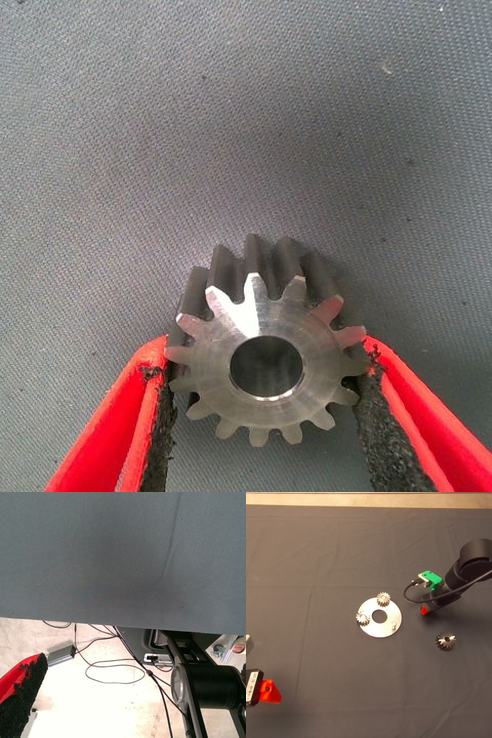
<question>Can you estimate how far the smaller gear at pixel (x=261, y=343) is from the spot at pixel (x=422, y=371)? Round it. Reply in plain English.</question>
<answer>Measured in 3D, the distance from the spot at pixel (x=422, y=371) to the smaller gear at pixel (x=261, y=343) is 5 cm.</answer>
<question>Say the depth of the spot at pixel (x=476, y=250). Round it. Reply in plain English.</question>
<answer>Along the camera's viewing axis, the spot at pixel (x=476, y=250) is 10 cm out.</answer>
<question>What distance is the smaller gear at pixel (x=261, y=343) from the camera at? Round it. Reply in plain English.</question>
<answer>Relative to the camera, the smaller gear at pixel (x=261, y=343) sits at a depth of 9 cm.</answer>
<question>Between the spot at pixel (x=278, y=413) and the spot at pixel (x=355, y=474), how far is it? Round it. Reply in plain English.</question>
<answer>The spot at pixel (x=355, y=474) and the spot at pixel (x=278, y=413) sit about 6 cm from each other.</answer>
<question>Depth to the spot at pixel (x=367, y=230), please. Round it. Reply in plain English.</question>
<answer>From where the picture was taken, the spot at pixel (x=367, y=230) is about 10 cm away.</answer>
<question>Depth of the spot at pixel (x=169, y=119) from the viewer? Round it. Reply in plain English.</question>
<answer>Relative to the camera, the spot at pixel (x=169, y=119) sits at a depth of 9 cm.</answer>
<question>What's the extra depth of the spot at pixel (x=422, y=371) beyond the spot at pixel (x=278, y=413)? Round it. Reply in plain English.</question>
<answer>The additional distance from the camera to the spot at pixel (x=422, y=371), beyond the spot at pixel (x=278, y=413), is 3 cm.</answer>
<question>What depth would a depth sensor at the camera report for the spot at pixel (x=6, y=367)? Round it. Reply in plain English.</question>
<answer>In camera coordinates, the spot at pixel (x=6, y=367) has a depth of 11 cm.</answer>
